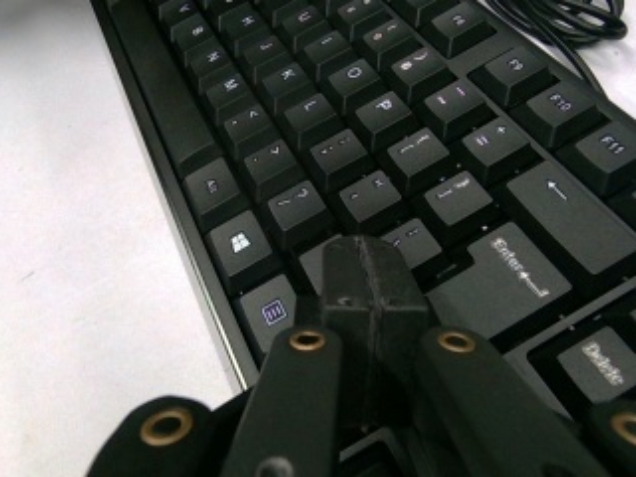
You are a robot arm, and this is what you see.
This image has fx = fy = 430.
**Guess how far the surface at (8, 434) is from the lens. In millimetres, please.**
130 mm.

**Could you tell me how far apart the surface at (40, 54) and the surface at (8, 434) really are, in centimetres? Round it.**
Looks like 19 cm.

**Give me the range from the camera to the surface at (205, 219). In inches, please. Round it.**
Roughly 5 in from the viewpoint.

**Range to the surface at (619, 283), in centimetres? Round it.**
Looks like 10 cm.

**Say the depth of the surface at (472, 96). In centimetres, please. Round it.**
It's 13 cm away.

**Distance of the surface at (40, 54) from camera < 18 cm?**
no

